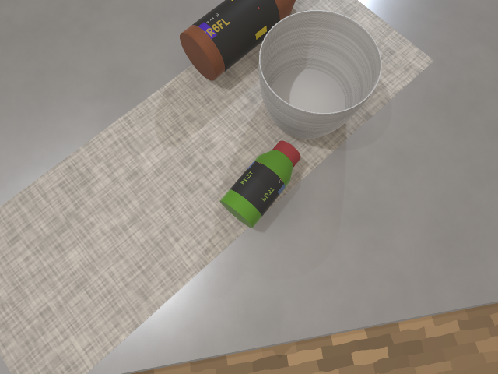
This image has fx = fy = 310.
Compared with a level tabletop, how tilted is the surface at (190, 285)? roughly 1 degree
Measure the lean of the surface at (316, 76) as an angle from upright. roughly 90 degrees
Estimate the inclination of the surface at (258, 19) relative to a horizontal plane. roughly 50 degrees
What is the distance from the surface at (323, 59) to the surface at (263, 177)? roughly 0.175 m
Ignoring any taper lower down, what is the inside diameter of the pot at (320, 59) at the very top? roughly 0.117 m
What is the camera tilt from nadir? roughly 16 degrees
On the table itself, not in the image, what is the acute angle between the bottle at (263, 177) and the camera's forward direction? roughly 40 degrees
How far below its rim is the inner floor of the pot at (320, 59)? roughly 0.077 m
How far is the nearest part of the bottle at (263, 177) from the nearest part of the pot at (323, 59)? roughly 0.016 m
